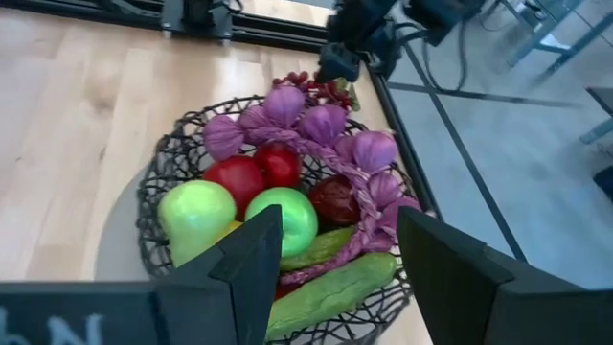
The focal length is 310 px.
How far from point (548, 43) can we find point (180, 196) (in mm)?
3758

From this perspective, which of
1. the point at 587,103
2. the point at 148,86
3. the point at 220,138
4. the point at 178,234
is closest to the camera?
the point at 178,234

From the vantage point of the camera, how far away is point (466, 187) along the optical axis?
1.801 meters

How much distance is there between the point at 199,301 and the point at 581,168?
9.745 ft

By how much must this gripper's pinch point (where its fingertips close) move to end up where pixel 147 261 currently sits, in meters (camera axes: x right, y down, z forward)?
(-0.150, 0.062, 0.163)

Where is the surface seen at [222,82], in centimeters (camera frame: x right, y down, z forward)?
(-14.9, -15.9, 56.1)

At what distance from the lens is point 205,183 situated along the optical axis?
1.053 ft

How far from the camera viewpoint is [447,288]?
0.237 ft

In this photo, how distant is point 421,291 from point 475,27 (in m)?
3.826

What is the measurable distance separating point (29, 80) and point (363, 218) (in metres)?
0.521

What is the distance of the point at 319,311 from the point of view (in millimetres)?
302

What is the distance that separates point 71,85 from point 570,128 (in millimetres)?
3232

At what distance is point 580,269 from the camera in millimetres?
1679

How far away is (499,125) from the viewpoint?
225.0cm

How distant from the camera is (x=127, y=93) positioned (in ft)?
1.617

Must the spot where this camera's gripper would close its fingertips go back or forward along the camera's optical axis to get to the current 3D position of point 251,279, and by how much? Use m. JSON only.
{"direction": "back", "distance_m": 0.029}

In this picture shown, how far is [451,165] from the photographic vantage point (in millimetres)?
1869

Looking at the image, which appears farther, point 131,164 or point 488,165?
point 488,165

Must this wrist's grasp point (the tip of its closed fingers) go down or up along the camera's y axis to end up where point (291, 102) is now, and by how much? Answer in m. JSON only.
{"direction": "up", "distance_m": 0.100}

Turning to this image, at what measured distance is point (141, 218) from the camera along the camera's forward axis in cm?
28.6

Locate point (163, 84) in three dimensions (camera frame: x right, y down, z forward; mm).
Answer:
(-240, -146, 523)

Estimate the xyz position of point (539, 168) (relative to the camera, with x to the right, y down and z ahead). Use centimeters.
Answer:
(160.4, -1.7, 208.8)

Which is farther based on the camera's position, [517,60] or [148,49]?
[517,60]

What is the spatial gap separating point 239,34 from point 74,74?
0.305 m

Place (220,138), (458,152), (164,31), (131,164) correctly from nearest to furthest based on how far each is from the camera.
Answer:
1. (220,138)
2. (131,164)
3. (164,31)
4. (458,152)

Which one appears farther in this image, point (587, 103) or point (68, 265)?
point (587, 103)

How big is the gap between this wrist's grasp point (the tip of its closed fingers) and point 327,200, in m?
0.295
